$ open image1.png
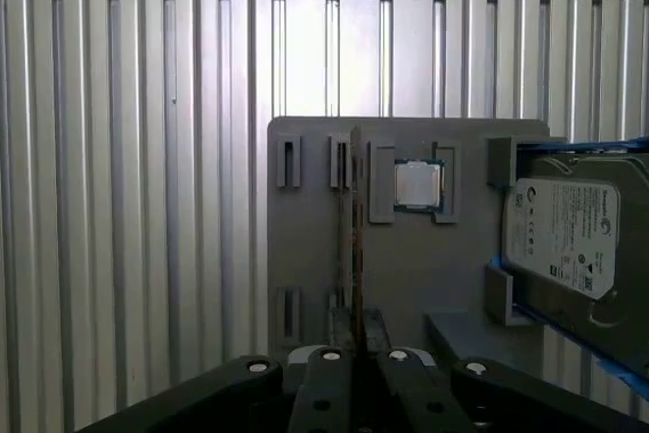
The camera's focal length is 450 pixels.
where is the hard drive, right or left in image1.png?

right

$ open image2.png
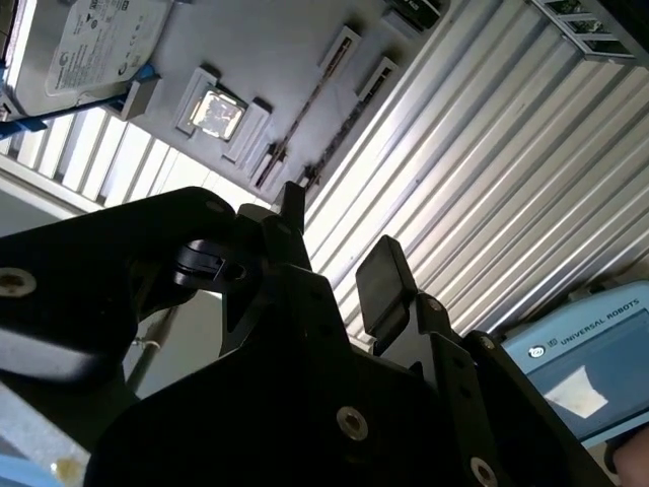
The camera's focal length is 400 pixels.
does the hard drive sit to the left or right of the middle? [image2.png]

left

